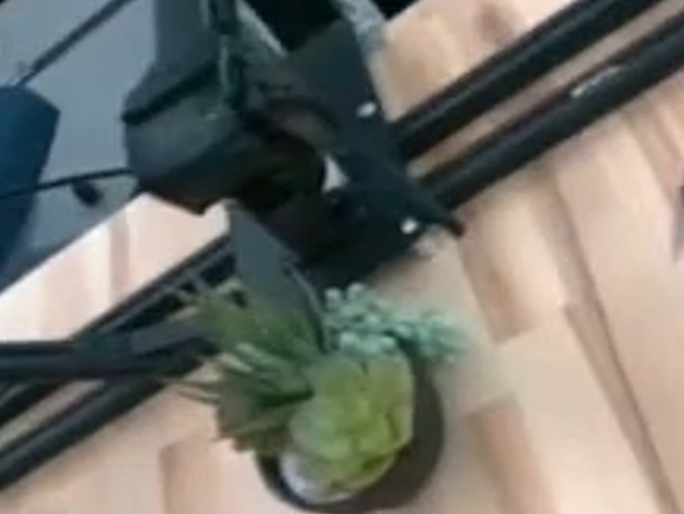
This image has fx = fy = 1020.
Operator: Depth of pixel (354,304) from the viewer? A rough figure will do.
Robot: The camera is 21 inches from pixel (354,304).
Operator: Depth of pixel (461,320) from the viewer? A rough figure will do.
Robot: The camera is 22 inches from pixel (461,320).
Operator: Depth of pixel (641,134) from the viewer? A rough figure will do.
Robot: The camera is 22 inches from pixel (641,134).
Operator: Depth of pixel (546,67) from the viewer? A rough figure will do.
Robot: The camera is 24 inches from pixel (546,67).
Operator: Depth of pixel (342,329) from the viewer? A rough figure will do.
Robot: The camera is 20 inches from pixel (342,329).
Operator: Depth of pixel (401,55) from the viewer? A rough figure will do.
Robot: The camera is 28 inches from pixel (401,55).
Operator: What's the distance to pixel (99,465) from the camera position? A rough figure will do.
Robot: Its depth is about 27 inches.
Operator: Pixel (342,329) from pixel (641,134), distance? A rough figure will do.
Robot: Around 8 inches.
